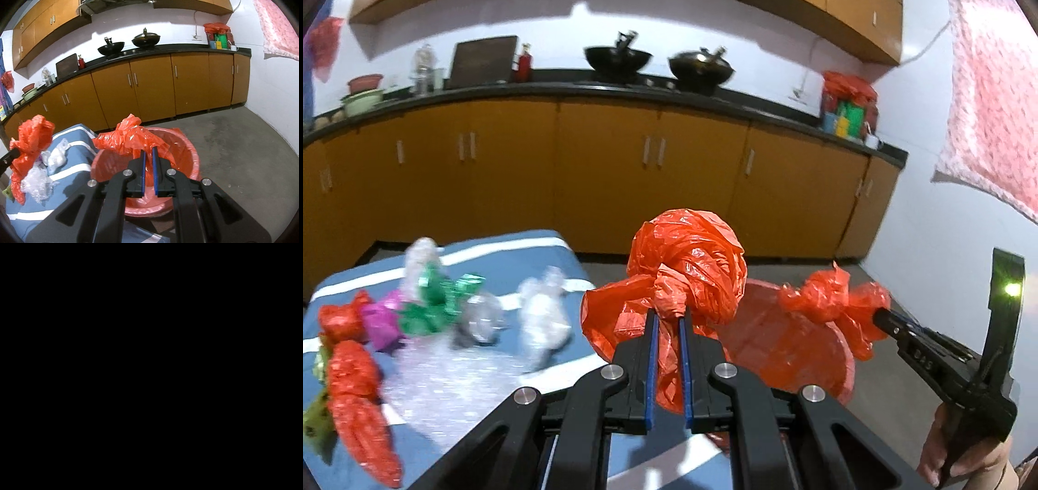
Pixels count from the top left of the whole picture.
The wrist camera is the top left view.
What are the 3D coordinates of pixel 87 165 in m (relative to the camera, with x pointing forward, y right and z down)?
(0.287, -0.183, 0.129)

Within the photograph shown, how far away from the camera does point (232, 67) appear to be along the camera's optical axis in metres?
0.964

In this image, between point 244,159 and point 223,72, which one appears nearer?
point 244,159

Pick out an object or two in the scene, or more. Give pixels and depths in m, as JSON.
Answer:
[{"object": "lined red bin", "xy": [188, 149], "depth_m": 0.279}]

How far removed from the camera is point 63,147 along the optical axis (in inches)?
12.39

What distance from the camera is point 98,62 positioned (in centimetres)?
131.8

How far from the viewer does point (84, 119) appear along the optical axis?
1147mm

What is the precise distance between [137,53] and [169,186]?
1.057 meters

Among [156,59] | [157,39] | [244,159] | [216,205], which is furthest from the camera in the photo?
[157,39]

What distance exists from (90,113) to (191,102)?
109.0cm

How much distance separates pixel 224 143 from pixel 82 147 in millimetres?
1042

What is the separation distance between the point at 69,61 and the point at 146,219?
1.917 metres

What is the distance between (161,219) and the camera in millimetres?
322

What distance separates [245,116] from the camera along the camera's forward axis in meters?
1.078

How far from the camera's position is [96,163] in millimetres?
279

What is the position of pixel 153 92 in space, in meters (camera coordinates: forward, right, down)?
(1.087, 0.048, -0.282)

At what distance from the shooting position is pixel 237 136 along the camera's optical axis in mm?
865

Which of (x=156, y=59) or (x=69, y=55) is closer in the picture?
(x=156, y=59)
